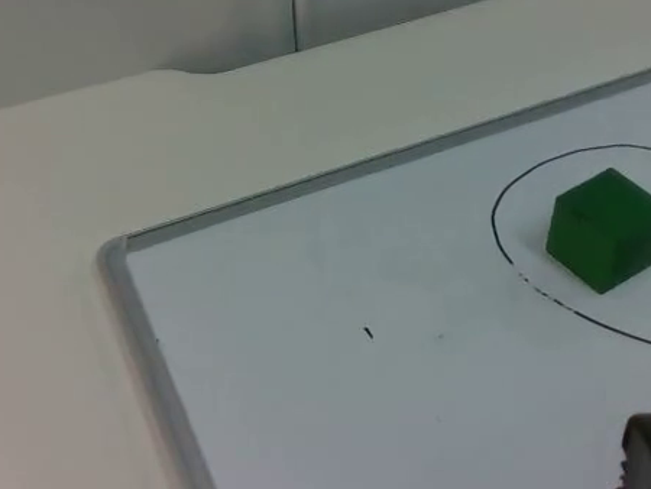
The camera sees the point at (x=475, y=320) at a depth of 0.551 meters.
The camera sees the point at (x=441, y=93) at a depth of 0.730 meters.
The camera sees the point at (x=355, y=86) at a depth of 0.741 meters.
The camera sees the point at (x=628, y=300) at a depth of 0.558 meters.
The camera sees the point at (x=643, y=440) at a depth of 0.110 meters.
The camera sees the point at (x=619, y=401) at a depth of 0.505 meters.
